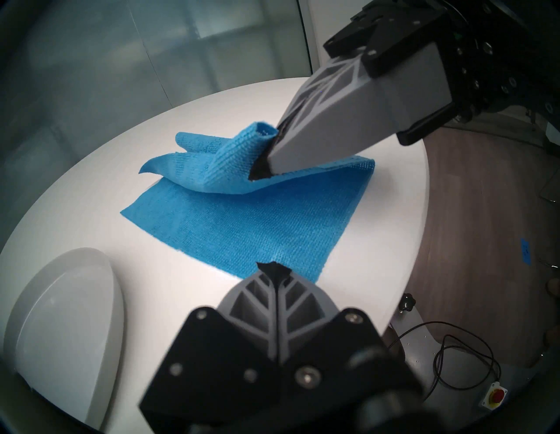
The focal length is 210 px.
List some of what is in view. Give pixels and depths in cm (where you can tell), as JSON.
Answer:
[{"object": "napkin", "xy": [242, 224], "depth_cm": 16.0}, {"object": "plate", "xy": [60, 317]}]

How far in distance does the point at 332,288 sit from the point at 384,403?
0.07m

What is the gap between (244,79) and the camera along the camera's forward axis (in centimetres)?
118.4

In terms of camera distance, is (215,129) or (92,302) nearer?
(92,302)

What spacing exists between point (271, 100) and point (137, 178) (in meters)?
0.29

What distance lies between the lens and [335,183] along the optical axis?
167 millimetres

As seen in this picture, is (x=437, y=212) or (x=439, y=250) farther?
(x=437, y=212)

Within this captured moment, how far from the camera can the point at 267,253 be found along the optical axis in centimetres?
13.6

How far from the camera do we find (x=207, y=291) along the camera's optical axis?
12.5 cm

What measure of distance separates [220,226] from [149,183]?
16.9cm

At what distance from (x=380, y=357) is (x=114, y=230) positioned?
9.93 inches

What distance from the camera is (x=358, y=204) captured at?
0.15 meters

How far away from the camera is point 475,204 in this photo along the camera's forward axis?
0.97m

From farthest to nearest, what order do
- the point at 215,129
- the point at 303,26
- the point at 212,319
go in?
the point at 303,26
the point at 215,129
the point at 212,319

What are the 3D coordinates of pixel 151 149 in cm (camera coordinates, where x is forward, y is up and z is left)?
(38.7, 12.7, 24.6)

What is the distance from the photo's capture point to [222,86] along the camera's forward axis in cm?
108.0

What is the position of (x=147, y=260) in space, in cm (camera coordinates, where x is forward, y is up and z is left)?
(15.8, -3.5, 10.3)

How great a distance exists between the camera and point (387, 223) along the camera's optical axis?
0.423 ft
